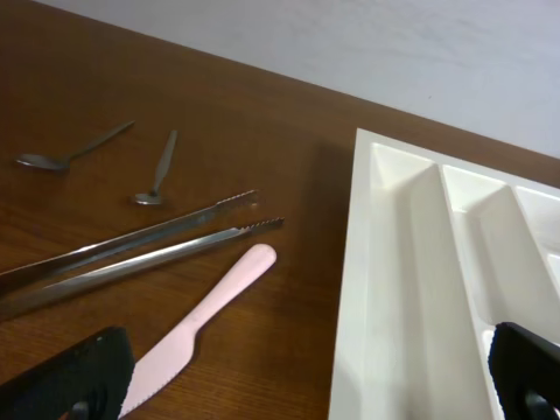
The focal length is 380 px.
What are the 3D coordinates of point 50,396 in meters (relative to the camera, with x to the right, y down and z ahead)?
(-0.041, 0.033, 0.071)

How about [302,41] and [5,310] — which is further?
[302,41]

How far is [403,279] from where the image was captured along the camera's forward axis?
0.321 metres

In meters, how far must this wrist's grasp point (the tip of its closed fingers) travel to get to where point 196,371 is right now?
0.164

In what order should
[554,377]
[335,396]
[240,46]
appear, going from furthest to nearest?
[240,46], [335,396], [554,377]

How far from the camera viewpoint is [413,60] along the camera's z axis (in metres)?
0.537

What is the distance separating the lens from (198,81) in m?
0.517

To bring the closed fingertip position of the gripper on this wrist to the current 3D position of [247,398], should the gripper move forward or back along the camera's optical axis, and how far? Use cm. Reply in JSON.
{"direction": "forward", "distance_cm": 13.2}

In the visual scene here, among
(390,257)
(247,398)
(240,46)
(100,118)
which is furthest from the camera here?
(240,46)

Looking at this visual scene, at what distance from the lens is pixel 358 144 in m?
0.371

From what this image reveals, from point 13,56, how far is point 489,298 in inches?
22.71

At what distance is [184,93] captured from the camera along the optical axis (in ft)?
1.580

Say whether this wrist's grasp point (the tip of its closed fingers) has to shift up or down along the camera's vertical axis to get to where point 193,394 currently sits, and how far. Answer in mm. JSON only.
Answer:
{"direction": "down", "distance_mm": 74}

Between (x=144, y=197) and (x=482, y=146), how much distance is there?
48.3 cm

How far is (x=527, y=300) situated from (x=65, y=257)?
35.3cm

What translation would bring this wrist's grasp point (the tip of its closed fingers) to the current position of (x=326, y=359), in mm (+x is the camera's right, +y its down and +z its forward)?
(24, 67, 158)

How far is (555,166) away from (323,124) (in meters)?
0.383

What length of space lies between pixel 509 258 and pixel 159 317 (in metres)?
0.306

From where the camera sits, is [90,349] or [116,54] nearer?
[90,349]

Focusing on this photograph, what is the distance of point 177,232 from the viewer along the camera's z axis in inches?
12.28

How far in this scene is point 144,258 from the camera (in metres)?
0.285

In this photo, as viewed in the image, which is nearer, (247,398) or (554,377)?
(554,377)

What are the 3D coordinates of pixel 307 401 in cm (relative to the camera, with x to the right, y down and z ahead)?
(1.7, 11.8, 23.1)

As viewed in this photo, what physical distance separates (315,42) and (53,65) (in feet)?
1.111

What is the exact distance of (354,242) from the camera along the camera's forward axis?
0.264 metres

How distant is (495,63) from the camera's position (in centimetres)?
51.6

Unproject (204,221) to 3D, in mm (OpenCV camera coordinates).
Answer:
(-62, 9, 327)
